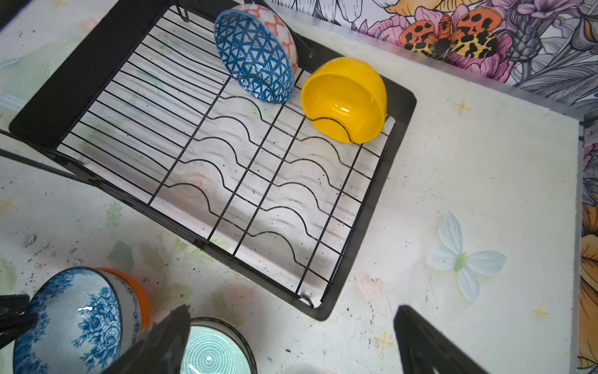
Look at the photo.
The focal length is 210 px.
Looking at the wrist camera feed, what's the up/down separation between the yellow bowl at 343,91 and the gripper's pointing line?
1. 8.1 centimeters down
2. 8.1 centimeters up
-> 2
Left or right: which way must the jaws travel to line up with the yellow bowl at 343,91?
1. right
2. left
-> 1
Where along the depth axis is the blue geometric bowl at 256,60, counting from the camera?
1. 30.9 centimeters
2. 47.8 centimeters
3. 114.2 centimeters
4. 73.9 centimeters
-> 1
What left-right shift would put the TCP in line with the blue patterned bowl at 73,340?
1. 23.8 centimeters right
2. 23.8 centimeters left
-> 2
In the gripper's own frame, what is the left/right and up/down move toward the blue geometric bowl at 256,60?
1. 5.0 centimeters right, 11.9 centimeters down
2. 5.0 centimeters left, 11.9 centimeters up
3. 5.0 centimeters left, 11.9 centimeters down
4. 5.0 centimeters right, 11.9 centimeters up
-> 2
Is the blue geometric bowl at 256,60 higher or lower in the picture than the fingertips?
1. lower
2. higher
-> 2
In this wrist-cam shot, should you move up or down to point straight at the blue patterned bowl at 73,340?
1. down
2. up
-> 1
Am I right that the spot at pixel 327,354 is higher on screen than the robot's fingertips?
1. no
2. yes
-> 1
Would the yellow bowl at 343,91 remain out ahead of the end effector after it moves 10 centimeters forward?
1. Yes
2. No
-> 1
